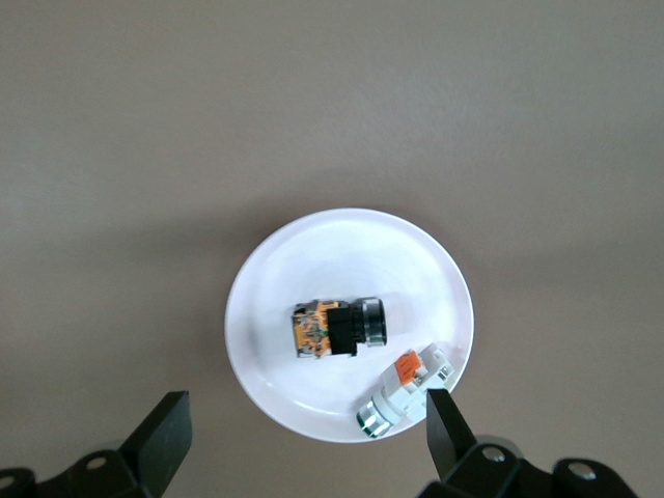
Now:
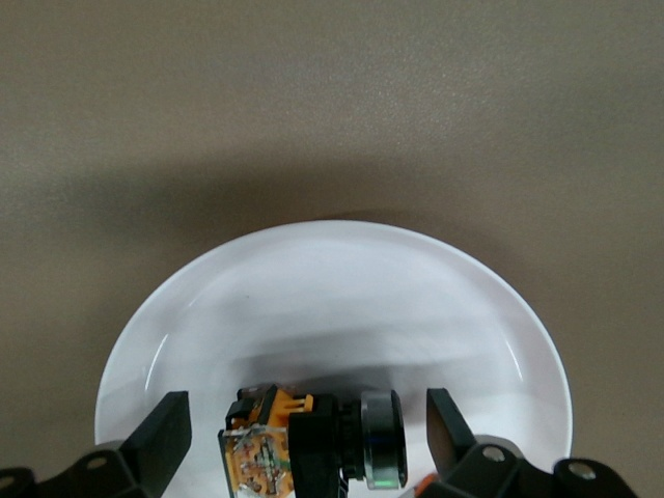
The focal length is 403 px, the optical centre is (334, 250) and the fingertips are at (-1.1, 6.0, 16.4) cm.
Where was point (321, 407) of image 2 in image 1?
[342, 305]
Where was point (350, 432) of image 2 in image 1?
[357, 316]
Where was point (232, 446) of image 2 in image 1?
[298, 324]
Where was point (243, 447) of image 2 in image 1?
[303, 324]
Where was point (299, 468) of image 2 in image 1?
[333, 333]
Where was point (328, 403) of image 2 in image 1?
[346, 304]
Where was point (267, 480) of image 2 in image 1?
[316, 341]
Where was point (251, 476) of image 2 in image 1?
[308, 340]
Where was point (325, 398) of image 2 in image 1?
[344, 303]
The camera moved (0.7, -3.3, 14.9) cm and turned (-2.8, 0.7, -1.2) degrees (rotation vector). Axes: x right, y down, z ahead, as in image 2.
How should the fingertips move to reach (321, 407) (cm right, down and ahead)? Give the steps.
Same point in image 1: (342, 305)
Lens distortion: small
Corrected for the turn = (342, 305) rotated by (2.8, -0.7, 1.2) degrees = (336, 285)
Shift in y = 285 - 407 = -122 px
Pixels from centre = 285 - 250 = 35 px
Depth = (focal length · move down - pixels from centre · move ahead) / shift = (403 · (-3.3) - 35 · 14.9) / (-122) = (-1329.9 - 521.5) / (-122) = -1851.4 / (-122) = 15.2 cm
Right of the camera = (x - centre x) · depth / focal length = (321 - 334) · 15.2 / 403 = -0.5 cm
Down from the camera = (y - centre y) · depth / focal length = (407 - 250) · 15.2 / 403 = 5.9 cm
Offset = (right, down, depth) - fingertips = (-0.5, 5.9, 15.2) - (-1.1, 6.0, 16.4) = (0.6, -0.1, -1.2) cm
If I closed now, would that point be between the fingertips? yes
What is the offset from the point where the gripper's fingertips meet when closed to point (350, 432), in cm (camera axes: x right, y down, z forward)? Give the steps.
Same point in image 1: (357, 316)
Lens distortion: small
Corrected for the turn = (357, 316) rotated by (2.8, -0.7, 1.2) degrees = (351, 296)
Shift in y = 296 - 432 = -136 px
Pixels from centre = 296 - 250 = 46 px
Depth = (focal length · move down - pixels from centre · move ahead) / shift = (403 · (-3.3) - 46 · 14.9) / (-136) = (-1329.9 - 685.4) / (-136) = -2015.3 / (-136) = 14.8 cm
Right of the camera = (x - centre x) · depth / focal length = (350 - 334) · 14.8 / 403 = 0.6 cm
Down from the camera = (y - centre y) · depth / focal length = (432 - 250) · 14.8 / 403 = 6.7 cm
Offset = (right, down, depth) - fingertips = (0.6, 6.7, 14.8) - (-1.1, 6.0, 16.4) = (1.7, 0.7, -1.6) cm
If I closed now, would that point be between the fingertips? yes
